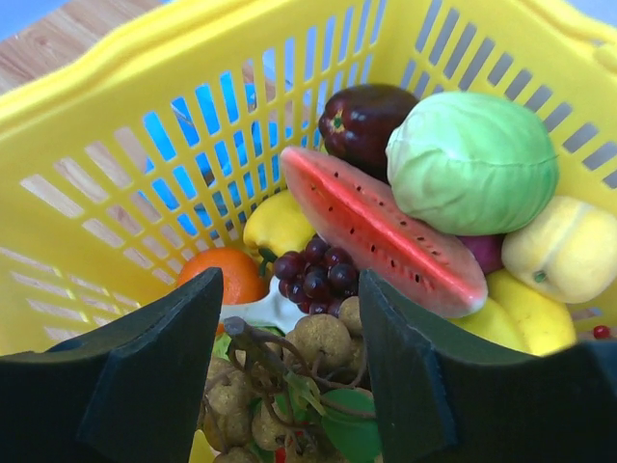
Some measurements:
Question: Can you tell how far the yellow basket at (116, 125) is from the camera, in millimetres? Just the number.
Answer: 187

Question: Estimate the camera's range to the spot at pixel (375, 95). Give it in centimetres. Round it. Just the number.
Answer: 27

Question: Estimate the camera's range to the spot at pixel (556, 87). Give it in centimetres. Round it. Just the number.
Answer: 22

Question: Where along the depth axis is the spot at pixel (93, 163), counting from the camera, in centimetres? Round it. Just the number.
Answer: 19

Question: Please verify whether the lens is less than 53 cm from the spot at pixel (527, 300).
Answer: yes

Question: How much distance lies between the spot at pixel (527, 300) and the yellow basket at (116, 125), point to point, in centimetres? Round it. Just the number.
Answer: 27

